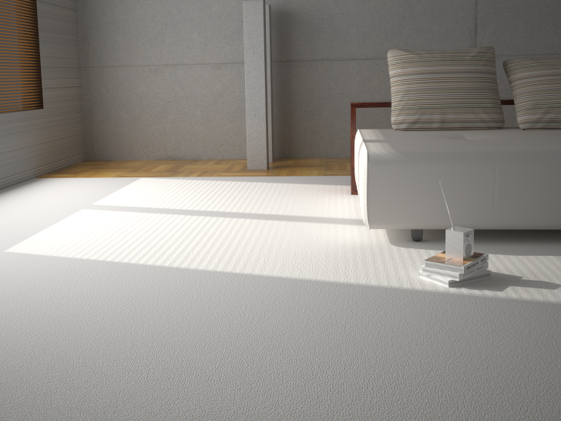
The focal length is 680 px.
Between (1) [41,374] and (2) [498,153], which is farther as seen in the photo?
(2) [498,153]

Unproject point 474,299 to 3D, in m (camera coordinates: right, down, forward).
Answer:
(0.80, 0.37, 2.88)

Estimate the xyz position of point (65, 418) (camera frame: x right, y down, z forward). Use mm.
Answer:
(-603, 582, 1928)

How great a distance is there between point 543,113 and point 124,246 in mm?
2955

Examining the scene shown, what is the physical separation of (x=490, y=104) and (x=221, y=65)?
11.8 ft

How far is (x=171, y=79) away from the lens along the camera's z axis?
768 cm

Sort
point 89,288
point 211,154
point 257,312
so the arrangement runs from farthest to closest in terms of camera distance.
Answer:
point 211,154 → point 89,288 → point 257,312

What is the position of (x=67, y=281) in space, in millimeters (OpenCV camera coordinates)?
(-1004, 336, 3198)

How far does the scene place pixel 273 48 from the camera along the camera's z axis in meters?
7.52

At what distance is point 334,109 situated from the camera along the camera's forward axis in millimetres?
7599

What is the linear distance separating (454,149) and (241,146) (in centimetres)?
428

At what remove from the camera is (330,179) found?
6.16 m

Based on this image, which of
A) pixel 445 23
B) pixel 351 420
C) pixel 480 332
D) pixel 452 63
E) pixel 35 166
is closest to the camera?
pixel 351 420

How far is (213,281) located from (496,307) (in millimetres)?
1237

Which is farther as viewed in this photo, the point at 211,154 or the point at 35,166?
the point at 211,154

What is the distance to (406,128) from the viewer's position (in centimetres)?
490

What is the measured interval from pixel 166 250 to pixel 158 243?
18 cm

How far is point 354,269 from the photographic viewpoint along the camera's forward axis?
10.9 ft

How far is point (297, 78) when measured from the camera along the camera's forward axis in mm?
7566

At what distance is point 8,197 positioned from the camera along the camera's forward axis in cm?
555

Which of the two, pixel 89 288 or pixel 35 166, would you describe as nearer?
pixel 89 288

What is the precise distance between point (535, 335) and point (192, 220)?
8.35ft

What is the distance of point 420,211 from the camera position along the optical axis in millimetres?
3729
